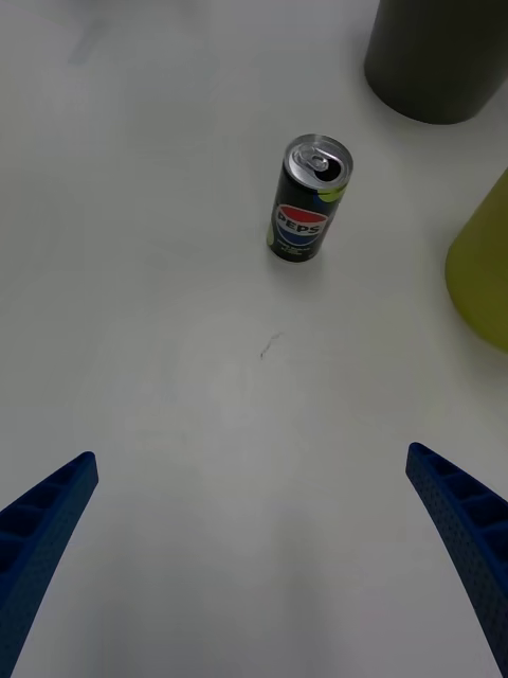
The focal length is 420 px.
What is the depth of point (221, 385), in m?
0.340
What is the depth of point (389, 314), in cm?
38.4
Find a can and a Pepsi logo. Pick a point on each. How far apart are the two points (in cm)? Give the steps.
Can: pixel (312, 180), depth ≈ 30.1 cm
Pepsi logo: pixel (296, 227), depth ≈ 34.2 cm
Offset across the image ≈ 2.4 cm
Depth offset = 34.2 - 30.1 = 4.1 cm
Total distance = √(offset across the image² + depth offset²) = √(2.4² + 4.1²) = 4.8 cm
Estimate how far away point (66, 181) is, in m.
0.389
